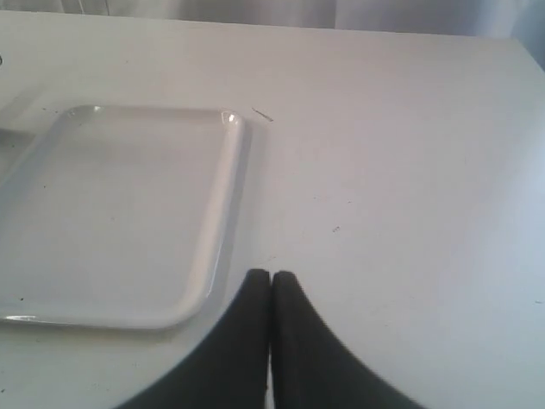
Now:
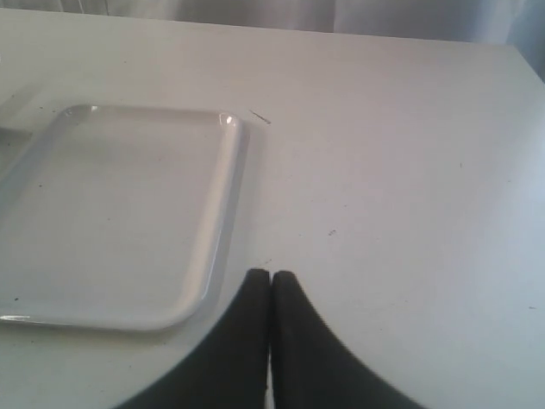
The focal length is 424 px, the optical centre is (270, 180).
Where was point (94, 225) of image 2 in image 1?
[98, 225]
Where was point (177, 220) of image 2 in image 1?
[180, 219]
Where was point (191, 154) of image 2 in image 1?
[193, 153]
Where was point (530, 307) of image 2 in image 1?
[536, 302]
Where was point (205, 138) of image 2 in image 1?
[208, 137]
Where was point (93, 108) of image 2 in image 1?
[96, 108]
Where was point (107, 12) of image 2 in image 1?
[108, 12]
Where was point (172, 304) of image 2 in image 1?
[177, 302]
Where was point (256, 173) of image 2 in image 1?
[259, 171]
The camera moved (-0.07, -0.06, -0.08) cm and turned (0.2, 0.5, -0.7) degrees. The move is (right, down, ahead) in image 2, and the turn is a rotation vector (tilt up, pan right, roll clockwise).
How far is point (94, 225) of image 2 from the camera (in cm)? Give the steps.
In image 1: (98, 225)
Lens distortion: small
Corrected for the turn = (98, 225) rotated by (-0.2, -0.5, 0.7) degrees = (93, 225)
Shift in x = 93 − 94 = -1 px, too small to triangulate
Estimated depth ≈ 31.9 cm
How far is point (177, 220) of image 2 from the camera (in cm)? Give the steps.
In image 1: (180, 219)
Lens distortion: small
Corrected for the turn = (180, 219) rotated by (-0.2, -0.5, 0.7) degrees = (176, 219)
Shift in x = 176 − 177 = -1 px, too small to triangulate
Estimated depth ≈ 32.4 cm
